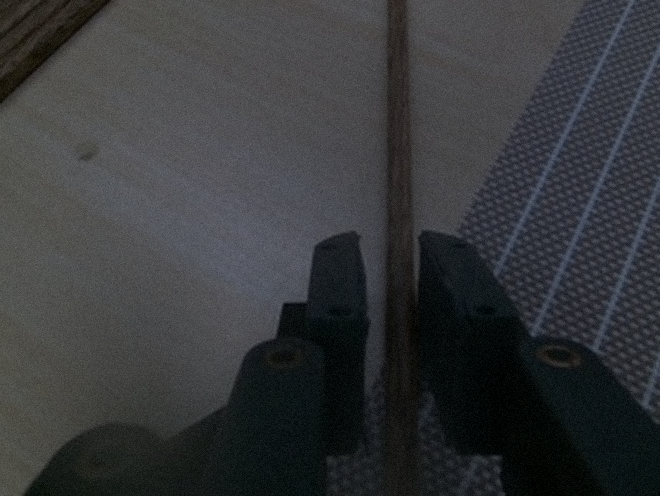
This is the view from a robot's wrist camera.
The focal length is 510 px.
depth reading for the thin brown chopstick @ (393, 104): 13.6 cm
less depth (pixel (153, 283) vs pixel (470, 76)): Pixel (153, 283)
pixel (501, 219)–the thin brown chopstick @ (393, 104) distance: 4.3 cm
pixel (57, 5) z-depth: 14.9 cm
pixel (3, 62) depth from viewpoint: 14.0 cm
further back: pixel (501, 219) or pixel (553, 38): Pixel (553, 38)
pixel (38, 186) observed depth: 12.9 cm
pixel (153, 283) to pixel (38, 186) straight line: 4.2 cm
